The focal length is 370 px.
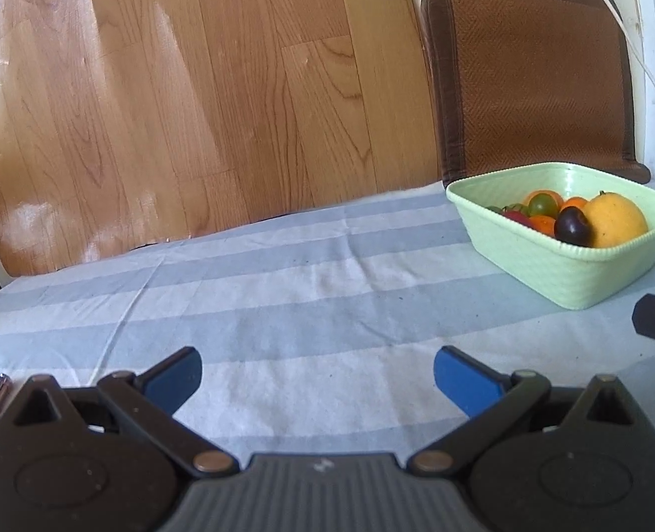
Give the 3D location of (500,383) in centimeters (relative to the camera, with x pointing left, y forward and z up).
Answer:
(-4.9, 9.3, -3.3)

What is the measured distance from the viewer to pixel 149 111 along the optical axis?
42.7cm

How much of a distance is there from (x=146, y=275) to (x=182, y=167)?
16.6 cm

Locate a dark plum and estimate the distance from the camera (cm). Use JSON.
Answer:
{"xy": [572, 226], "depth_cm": 20.3}

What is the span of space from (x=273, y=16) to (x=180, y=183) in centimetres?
25.5

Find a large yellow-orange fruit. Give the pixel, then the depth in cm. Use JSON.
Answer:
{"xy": [615, 220], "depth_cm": 19.3}

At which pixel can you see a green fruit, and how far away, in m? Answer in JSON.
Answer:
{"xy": [542, 204], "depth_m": 0.267}

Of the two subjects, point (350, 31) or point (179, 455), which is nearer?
point (179, 455)

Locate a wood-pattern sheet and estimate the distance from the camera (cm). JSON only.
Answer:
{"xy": [174, 86], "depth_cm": 41.3}

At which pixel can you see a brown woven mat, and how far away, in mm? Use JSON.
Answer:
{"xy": [533, 76], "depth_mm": 405}

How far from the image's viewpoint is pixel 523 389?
0.08 metres

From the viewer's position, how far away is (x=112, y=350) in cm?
25.6

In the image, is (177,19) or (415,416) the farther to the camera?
(177,19)

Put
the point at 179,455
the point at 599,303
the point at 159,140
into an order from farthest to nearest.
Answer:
the point at 159,140
the point at 599,303
the point at 179,455

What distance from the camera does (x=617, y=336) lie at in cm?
17.5

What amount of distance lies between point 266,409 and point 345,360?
5.5cm

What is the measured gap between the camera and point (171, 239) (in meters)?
0.49

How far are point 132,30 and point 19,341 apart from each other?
0.41 metres

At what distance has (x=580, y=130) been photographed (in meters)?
0.44

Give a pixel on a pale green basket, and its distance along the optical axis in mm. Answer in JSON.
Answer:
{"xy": [558, 273], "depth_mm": 195}

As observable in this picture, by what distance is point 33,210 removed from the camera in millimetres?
472

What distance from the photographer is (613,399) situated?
7.0cm

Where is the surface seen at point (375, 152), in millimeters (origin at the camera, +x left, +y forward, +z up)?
(-63, 470, 149)
